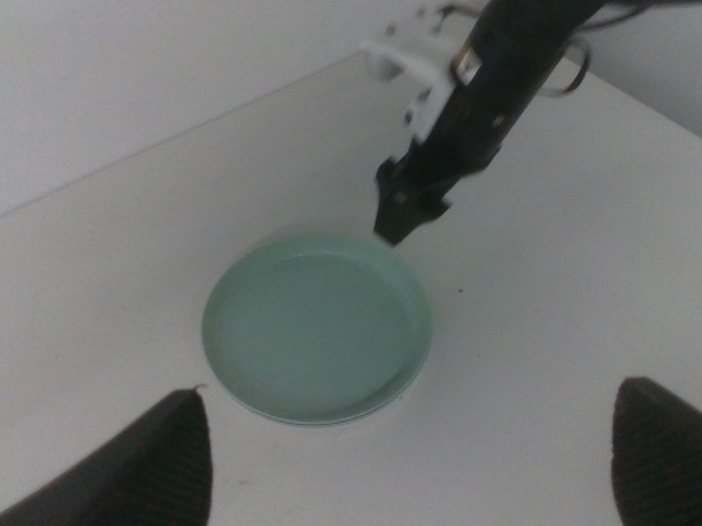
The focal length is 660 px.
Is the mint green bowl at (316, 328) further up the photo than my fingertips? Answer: yes
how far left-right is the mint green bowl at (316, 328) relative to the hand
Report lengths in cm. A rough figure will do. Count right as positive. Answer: -6
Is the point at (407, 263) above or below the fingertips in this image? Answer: above
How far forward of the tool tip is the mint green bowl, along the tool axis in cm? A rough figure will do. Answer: 40
